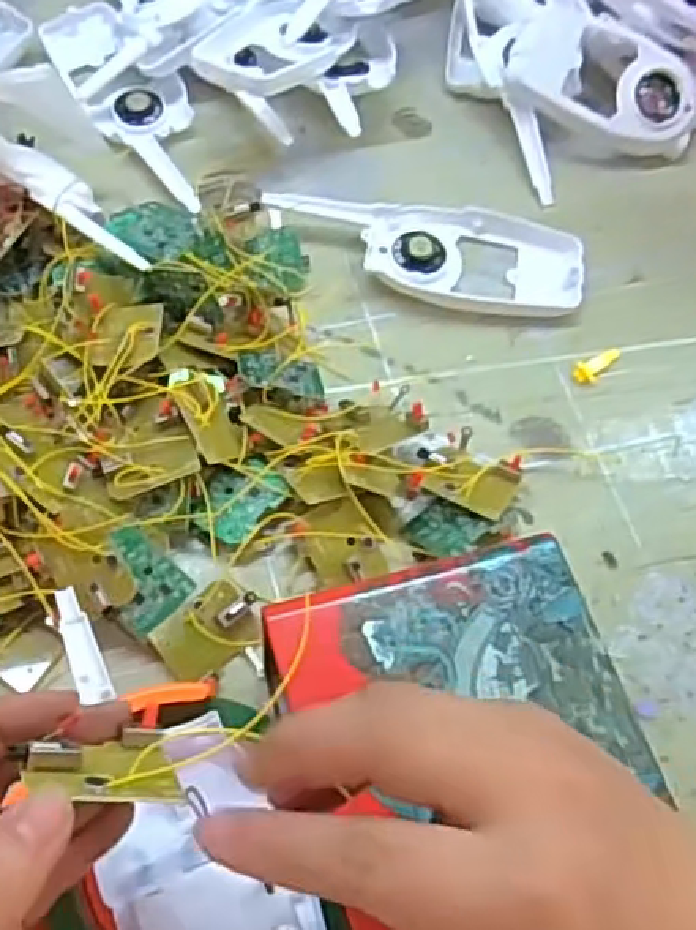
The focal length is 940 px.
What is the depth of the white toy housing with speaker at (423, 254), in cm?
49.5
